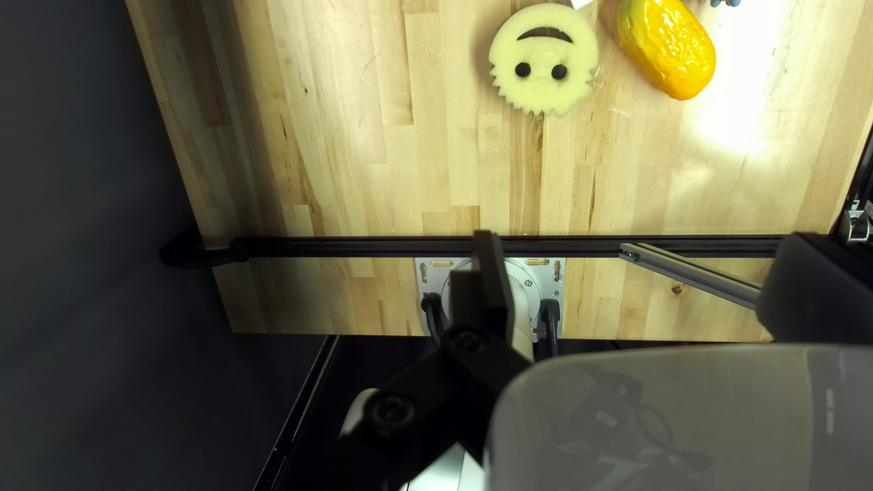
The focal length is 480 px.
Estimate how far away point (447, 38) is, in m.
0.492
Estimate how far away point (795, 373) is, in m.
0.075
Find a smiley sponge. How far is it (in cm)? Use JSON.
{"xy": [544, 45], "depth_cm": 45.3}
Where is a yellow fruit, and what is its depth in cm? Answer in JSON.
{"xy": [665, 38], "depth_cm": 42.8}
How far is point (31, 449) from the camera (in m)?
0.451
